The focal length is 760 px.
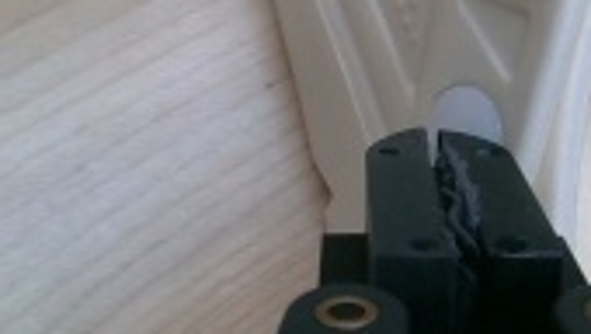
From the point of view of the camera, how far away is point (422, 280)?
7.8 cm

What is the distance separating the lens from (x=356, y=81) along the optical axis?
0.446 feet

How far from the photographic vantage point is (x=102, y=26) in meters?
0.155

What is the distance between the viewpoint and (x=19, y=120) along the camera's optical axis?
14.6 centimetres

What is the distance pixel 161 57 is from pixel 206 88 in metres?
0.011

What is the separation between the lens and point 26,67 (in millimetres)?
149

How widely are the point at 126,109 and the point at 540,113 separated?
84 millimetres

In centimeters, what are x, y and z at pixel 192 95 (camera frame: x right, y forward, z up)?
(-2.0, 15.5, 1.4)

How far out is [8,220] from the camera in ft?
0.459

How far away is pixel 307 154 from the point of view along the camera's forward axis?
0.156 m

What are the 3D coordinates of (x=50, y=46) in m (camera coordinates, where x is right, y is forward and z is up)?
(-0.047, 0.151, 0.023)

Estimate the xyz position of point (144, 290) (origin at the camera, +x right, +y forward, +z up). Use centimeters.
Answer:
(-2.7, 14.1, -2.3)

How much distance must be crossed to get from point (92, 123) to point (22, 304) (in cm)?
3.6

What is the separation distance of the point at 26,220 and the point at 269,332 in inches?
1.92

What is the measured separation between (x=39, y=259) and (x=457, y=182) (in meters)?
0.081

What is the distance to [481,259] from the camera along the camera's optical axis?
80mm

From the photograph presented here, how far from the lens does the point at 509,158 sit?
97 mm

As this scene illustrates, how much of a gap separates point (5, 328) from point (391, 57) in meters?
0.082
